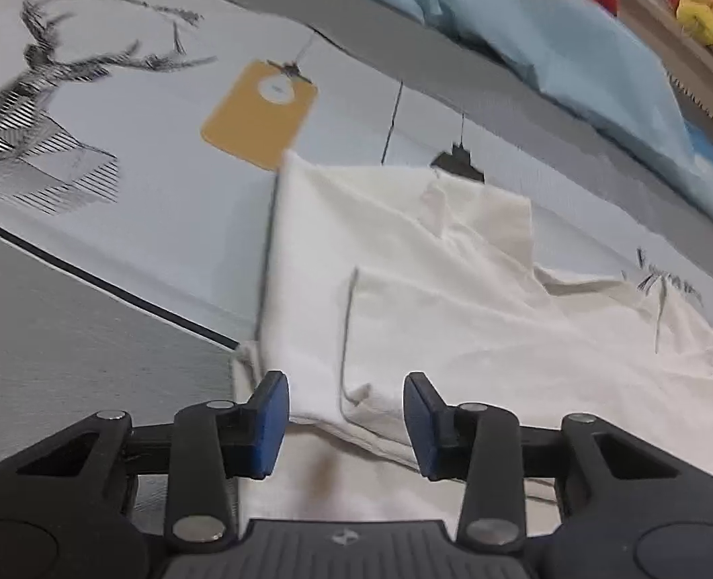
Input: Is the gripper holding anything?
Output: No, its fingers are open with nothing gripped between them.
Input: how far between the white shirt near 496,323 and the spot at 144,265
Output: 219 mm
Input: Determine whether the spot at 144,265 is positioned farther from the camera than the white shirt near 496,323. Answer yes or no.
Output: No
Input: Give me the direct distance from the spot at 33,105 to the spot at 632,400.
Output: 494 mm
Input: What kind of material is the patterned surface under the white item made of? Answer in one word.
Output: Fabric
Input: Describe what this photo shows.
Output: A black gripper with two blue-tipped fingers is at the bottom of the view, in front of a white piece of cloth that looks like a folded garment. The cloth lies on a grey and white printed fabric with a line drawing of an antlered animal and a yellow tag shape. Some light blue material is bunched up at the top right.
